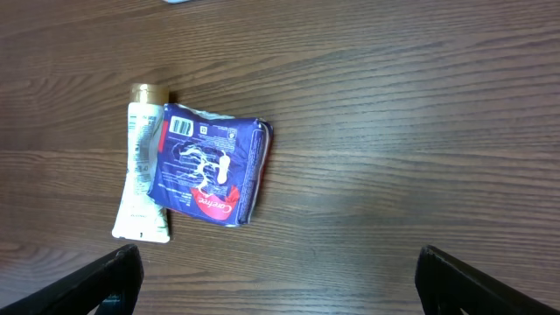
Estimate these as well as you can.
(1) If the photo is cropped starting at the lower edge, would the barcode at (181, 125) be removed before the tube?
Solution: no
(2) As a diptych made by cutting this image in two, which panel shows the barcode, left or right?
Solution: left
